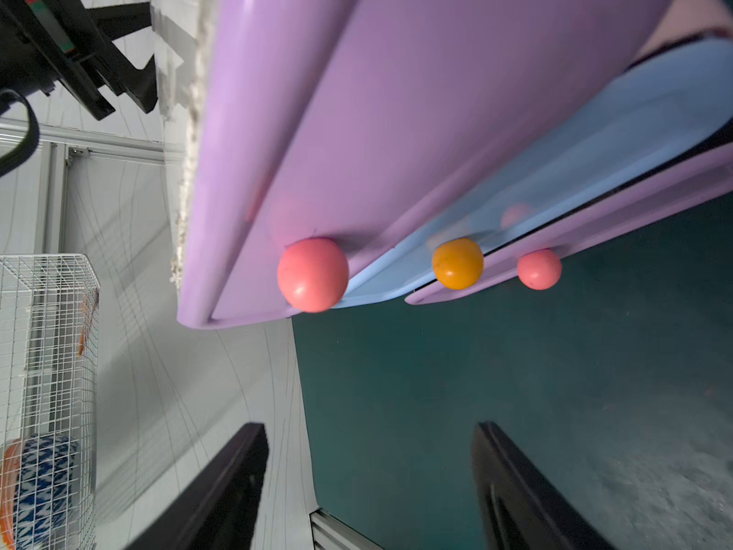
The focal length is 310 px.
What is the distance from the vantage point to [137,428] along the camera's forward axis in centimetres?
51.4

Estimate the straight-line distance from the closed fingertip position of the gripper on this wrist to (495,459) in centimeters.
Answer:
3.9

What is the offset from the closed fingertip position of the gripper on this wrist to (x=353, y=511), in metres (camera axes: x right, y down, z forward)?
(-0.016, 0.269, 0.352)

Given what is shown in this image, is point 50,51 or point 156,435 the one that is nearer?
point 50,51

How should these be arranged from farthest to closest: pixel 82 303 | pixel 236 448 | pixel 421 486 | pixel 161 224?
pixel 161 224 → pixel 82 303 → pixel 421 486 → pixel 236 448

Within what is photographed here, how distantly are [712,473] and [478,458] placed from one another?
0.17 metres

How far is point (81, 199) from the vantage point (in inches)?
22.66

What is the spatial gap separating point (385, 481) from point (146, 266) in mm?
567

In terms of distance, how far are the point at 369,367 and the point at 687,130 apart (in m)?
0.36

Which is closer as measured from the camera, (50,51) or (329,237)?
(329,237)

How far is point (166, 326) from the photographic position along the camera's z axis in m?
0.58

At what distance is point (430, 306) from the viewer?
31.7cm

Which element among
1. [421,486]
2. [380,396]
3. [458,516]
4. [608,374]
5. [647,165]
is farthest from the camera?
[380,396]

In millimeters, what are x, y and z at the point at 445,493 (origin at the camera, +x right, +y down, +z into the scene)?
(77, 201, 309)

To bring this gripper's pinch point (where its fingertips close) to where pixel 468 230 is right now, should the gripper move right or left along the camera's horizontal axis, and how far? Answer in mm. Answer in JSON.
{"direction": "right", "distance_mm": 49}

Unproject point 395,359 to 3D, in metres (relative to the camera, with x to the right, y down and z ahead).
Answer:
(0.033, 0.092, 0.363)

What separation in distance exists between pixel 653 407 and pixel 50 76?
1.289ft

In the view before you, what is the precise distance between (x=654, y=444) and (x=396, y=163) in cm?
23.2

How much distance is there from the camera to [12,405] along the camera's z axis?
1.409 ft

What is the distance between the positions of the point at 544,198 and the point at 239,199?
0.374 ft

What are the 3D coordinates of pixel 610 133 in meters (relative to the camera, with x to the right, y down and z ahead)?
(0.067, -0.036, 0.087)

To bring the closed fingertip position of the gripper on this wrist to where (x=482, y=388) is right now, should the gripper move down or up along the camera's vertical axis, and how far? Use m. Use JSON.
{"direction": "down", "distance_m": 0.042}

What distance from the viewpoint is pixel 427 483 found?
0.33 meters

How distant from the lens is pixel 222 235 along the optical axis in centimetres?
7.6

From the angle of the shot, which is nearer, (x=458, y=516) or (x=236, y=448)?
(x=236, y=448)

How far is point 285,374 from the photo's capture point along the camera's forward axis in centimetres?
65.5

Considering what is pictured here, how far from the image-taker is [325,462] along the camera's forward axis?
0.52 metres
